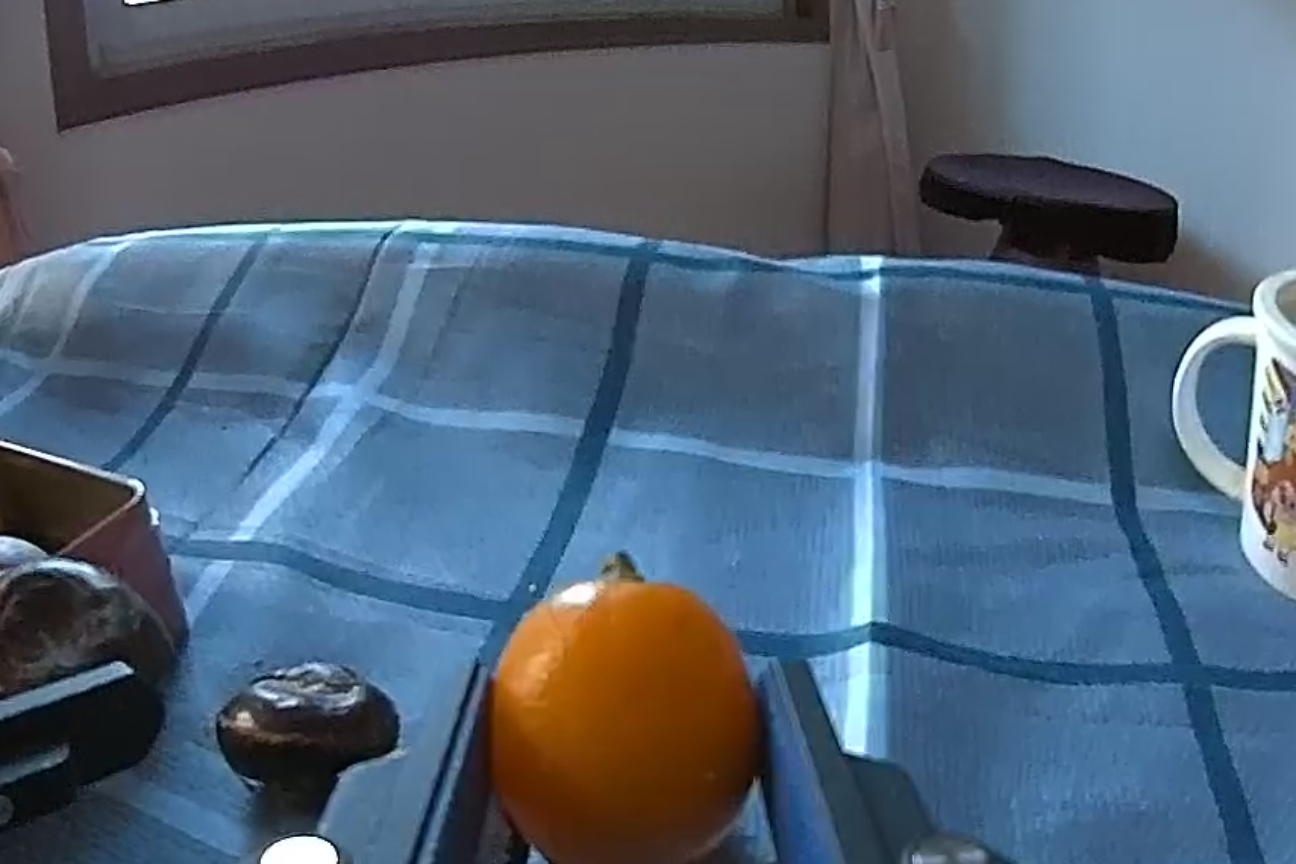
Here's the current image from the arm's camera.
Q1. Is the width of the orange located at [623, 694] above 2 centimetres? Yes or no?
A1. Yes.

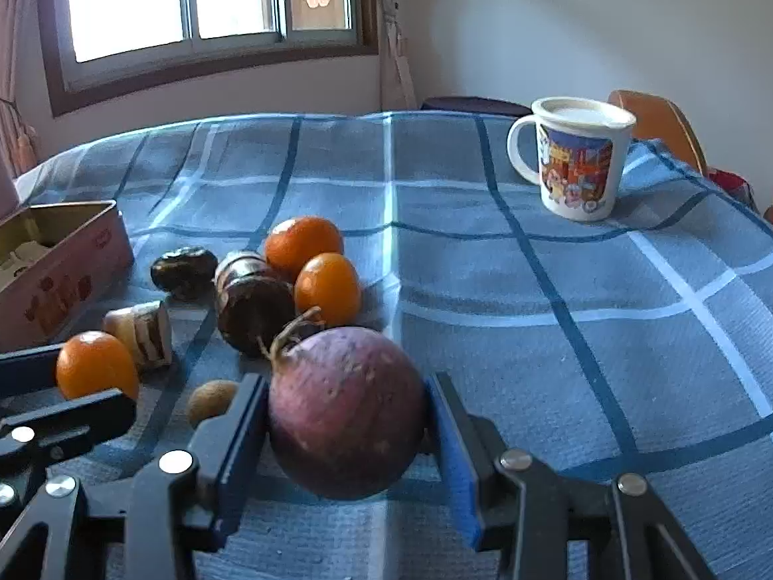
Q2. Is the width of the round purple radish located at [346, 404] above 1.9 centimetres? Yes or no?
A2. Yes.

